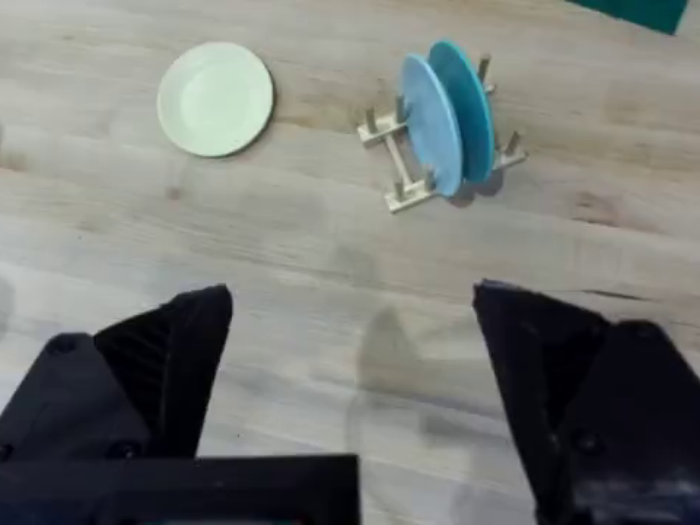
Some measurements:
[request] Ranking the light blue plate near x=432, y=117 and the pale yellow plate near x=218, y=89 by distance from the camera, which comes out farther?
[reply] pale yellow plate
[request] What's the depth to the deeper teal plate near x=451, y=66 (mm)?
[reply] 391
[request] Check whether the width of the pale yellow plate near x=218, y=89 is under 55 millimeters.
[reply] No
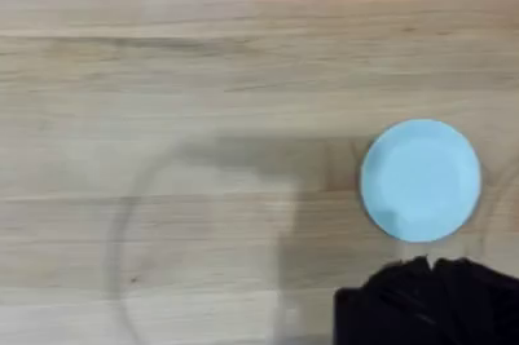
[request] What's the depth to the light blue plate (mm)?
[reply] 442
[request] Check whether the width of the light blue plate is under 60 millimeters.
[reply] No
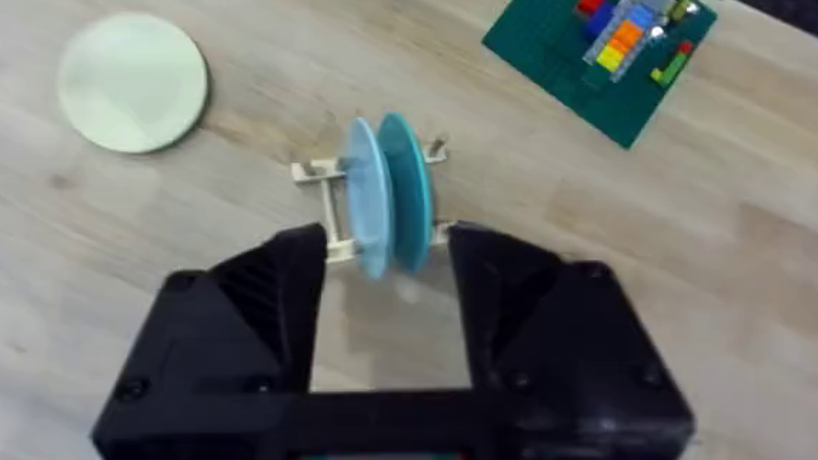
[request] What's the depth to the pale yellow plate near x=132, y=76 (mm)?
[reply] 425
